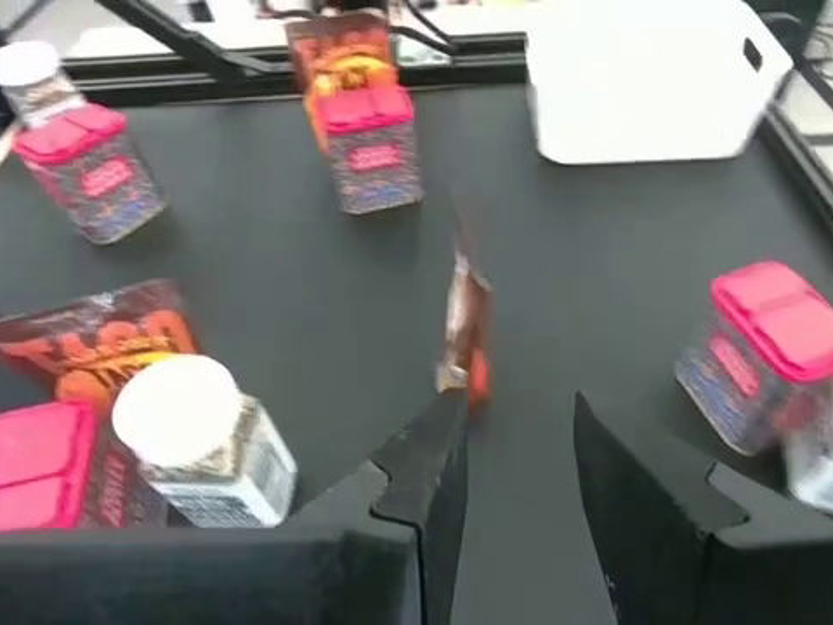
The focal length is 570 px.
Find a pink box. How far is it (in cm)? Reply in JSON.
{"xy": [49, 474], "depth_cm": 23.1}
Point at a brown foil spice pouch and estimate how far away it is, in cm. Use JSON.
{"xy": [84, 344], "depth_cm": 24.5}
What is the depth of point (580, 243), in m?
0.427
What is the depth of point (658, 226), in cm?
43.8
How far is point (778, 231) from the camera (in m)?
0.430
